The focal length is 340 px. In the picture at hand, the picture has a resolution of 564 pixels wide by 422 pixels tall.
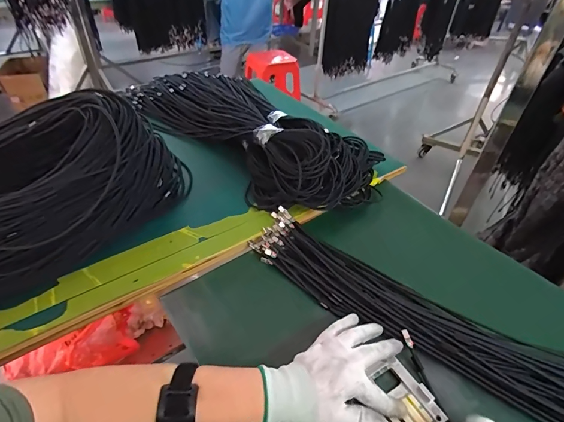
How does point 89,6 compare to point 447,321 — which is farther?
point 89,6

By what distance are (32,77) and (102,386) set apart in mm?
2461

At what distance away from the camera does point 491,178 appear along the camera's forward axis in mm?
1640

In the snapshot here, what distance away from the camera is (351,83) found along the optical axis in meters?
2.652

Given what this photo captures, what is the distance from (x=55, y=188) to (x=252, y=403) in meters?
0.361

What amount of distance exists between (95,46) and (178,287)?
2.048m

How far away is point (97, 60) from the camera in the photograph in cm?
199.1

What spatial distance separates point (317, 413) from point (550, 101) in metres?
1.551

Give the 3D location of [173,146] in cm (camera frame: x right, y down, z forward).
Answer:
(-25.1, -14.9, 79.0)

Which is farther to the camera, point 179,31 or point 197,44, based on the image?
point 197,44

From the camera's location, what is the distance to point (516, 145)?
1503 mm

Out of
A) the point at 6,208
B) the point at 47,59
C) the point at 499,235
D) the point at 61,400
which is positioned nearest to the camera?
the point at 61,400

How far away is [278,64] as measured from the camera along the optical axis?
225.9 centimetres

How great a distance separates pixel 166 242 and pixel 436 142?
2005 millimetres

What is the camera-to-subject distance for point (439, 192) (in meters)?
1.906

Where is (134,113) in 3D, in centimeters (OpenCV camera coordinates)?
(-21.5, -14.2, 49.8)

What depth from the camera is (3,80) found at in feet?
6.891

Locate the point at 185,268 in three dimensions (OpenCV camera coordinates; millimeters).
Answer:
(-145, 87, 513)

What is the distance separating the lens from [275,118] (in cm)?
71.0

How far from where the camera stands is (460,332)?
451 mm

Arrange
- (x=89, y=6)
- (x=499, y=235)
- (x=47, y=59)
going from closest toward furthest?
(x=499, y=235) → (x=89, y=6) → (x=47, y=59)

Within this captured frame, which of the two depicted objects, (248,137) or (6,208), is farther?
(248,137)

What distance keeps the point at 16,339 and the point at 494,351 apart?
1.967ft
